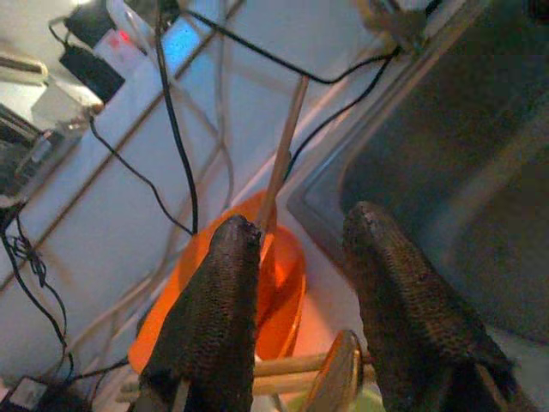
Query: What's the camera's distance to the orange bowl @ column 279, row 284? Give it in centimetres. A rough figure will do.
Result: About 30 centimetres.
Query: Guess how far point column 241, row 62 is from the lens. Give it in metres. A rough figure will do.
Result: About 0.43 metres.
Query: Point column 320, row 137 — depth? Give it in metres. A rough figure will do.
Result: About 0.47 metres.
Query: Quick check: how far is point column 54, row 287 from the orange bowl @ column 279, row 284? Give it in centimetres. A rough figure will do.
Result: About 34 centimetres.
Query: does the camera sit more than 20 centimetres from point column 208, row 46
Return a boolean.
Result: True
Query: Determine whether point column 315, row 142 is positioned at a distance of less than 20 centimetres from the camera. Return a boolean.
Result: False
